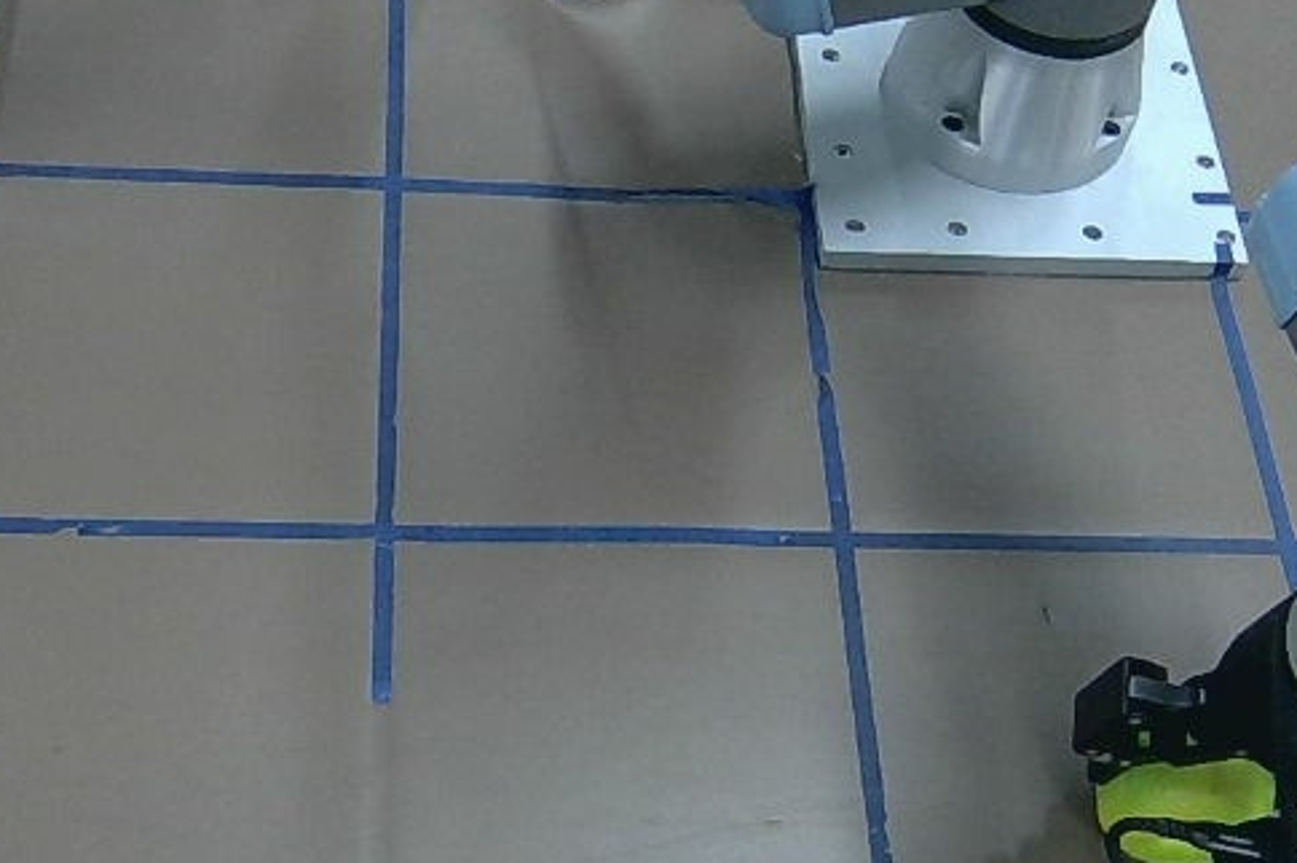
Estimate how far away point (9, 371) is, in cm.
101.3
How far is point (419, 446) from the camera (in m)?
0.996
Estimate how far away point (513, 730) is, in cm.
91.6
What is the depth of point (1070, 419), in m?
1.033
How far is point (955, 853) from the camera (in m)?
0.894
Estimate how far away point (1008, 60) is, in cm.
104.5
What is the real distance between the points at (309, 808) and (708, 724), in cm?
20.0
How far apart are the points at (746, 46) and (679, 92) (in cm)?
5.9
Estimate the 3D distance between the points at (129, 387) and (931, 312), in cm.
45.1
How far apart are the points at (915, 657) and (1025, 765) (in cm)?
7.7
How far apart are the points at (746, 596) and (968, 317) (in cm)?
23.8
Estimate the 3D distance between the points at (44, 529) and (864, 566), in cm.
42.6
